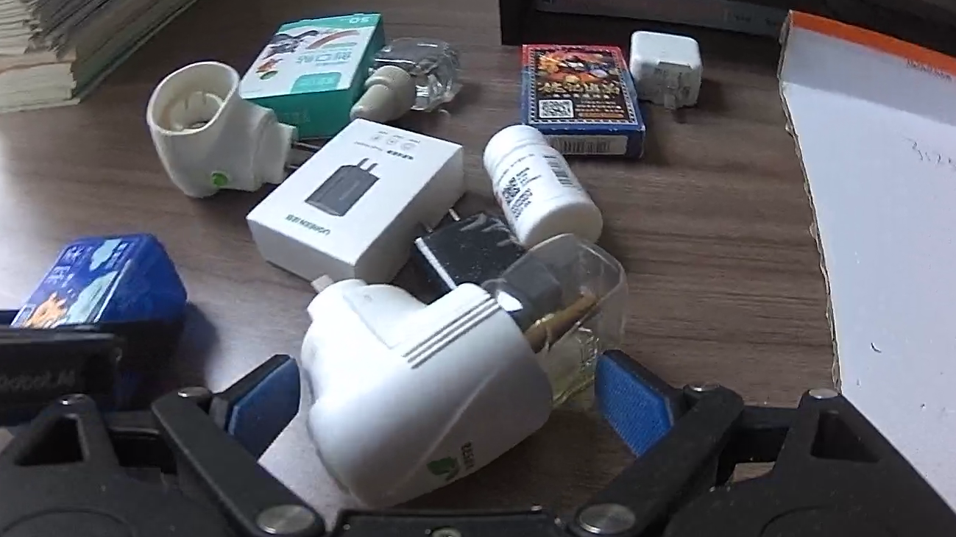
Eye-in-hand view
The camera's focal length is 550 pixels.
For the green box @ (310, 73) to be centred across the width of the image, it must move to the right.
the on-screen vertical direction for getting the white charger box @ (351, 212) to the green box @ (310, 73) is up
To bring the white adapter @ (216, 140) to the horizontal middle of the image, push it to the right.
